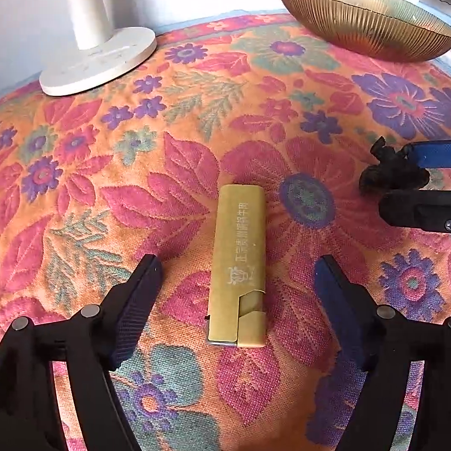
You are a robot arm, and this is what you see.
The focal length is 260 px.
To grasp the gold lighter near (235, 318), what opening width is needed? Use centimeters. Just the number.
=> 2.2
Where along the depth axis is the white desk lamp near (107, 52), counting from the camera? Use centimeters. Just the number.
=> 25.2
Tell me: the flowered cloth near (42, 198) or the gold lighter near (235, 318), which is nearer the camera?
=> gold lighter
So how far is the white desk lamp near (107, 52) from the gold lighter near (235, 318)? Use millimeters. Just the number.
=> 305
